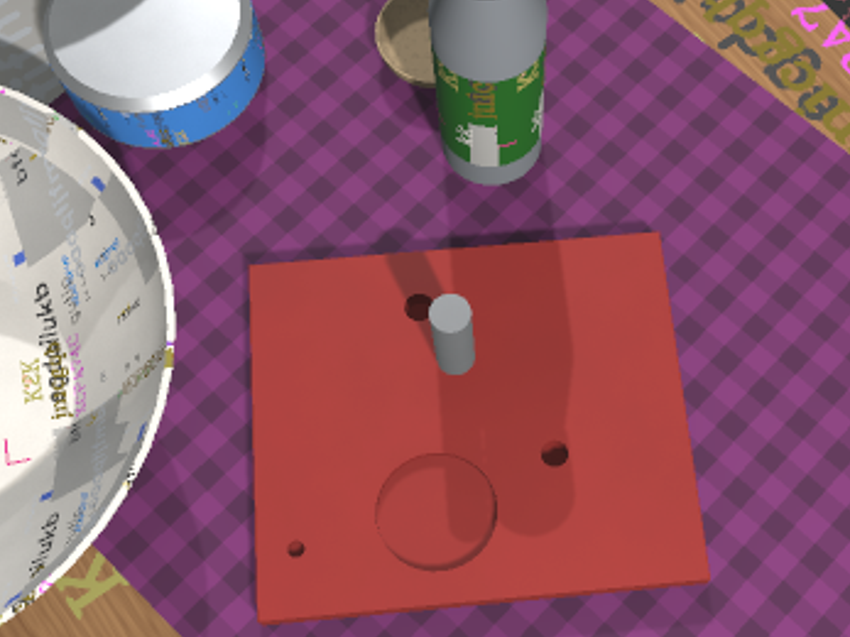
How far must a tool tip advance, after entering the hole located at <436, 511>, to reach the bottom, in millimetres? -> 3 mm
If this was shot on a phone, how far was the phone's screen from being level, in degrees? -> 23°
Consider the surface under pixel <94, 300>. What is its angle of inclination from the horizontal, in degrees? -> 44°
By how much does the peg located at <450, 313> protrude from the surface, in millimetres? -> 43 mm
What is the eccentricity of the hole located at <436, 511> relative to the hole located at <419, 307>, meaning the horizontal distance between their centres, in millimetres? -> 83 mm
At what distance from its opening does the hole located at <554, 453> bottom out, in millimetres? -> 9 mm
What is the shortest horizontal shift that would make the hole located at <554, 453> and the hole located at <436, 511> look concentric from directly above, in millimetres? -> 49 mm
